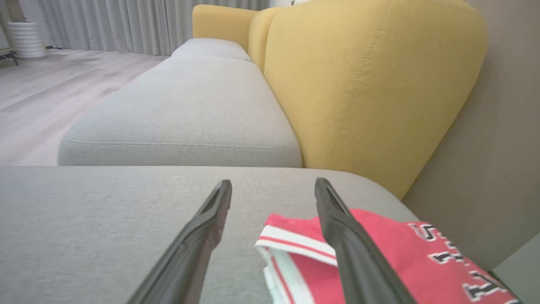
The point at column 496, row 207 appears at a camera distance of 43 cm.
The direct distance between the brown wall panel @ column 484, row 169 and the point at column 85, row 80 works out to 251 cm.
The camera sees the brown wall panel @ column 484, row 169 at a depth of 43 cm.
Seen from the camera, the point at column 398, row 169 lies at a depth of 52 cm.
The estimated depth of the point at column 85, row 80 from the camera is 171 cm.
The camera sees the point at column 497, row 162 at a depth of 41 cm.
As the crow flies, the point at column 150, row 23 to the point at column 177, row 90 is 299 cm.
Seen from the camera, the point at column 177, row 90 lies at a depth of 63 cm.
